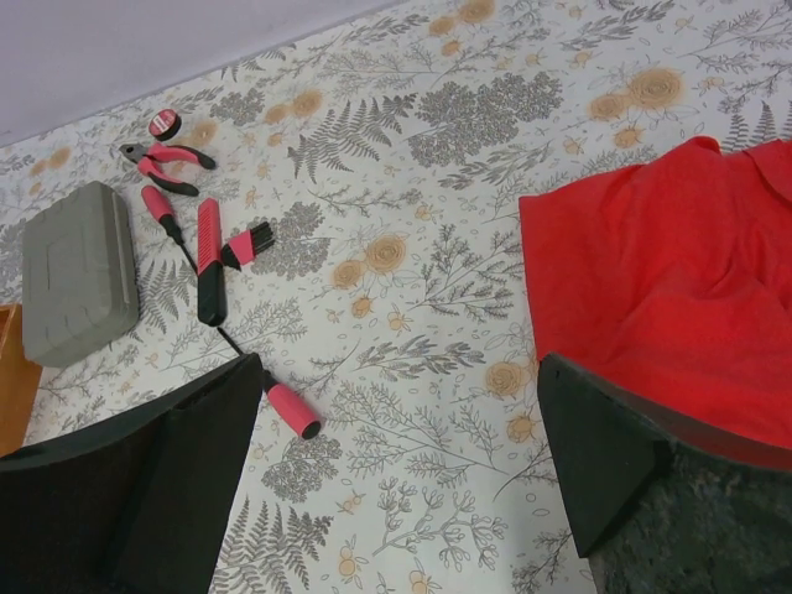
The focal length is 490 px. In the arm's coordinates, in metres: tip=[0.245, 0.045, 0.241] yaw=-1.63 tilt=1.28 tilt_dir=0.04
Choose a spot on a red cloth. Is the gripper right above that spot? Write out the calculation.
Red cloth: pixel (668, 285)
Where the gripper would land: (505, 443)
Gap right in the picture ~ 0.123 m
Gap up in the picture ~ 0.097 m
Picture right, in the arm's axes = (cos(yaw), sin(yaw)) = (cos(-1.63), sin(-1.63)) = (-0.059, -0.998)
Picture up, in the arm's axes = (-sin(yaw), cos(yaw)) = (0.998, -0.059)
Move = gap right * picture right + gap up * picture up = 0.123 * (-0.059, -0.998) + 0.097 * (0.998, -0.059) = (0.090, -0.128) m
Target = tip + move = (0.245, 0.045) + (0.090, -0.128) = (0.335, -0.083) m
Length of the move = sqrt(0.090**2 + (-0.128)**2) = 0.156 m
Lined up (within 0.02 m)? 0.156 >= 0.02, so no
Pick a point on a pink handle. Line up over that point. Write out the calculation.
Pink handle: pixel (292, 410)
Where the gripper would land: (505, 443)
Gap right in the picture ~ -0.168 m
Gap up in the picture ~ 0.029 m
Picture right, in the arm's axes = (cos(yaw), sin(yaw)) = (cos(-1.63), sin(-1.63)) = (-0.059, -0.998)
Picture up, in the arm's axes = (-sin(yaw), cos(yaw)) = (0.998, -0.059)
Move = gap right * picture right + gap up * picture up = -0.168 * (-0.059, -0.998) + 0.029 * (0.998, -0.059) = (0.039, 0.166) m
Target = tip + move = (0.245, 0.045) + (0.039, 0.166) = (0.284, 0.211) m
Length of the move = sqrt(0.039**2 + 0.166**2) = 0.171 m
Lined up before moving (within 0.02 m)? 0.171 >= 0.02, so no
